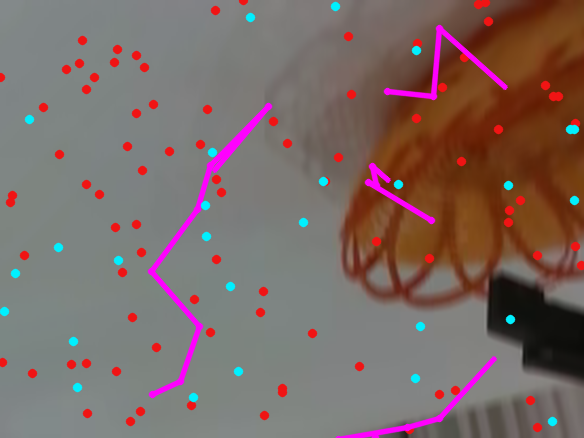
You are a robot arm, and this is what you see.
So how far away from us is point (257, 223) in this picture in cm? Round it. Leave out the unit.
53
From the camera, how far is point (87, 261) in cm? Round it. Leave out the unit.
54
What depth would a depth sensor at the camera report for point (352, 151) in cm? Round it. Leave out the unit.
49
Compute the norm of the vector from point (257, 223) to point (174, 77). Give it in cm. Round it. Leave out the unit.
12
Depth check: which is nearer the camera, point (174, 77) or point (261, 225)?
point (174, 77)
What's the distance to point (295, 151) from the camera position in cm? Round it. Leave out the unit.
48
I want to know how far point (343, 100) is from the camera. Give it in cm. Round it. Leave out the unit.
45
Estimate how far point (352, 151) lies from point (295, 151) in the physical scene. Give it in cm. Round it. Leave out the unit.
2
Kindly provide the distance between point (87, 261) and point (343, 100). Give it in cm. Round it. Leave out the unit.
15
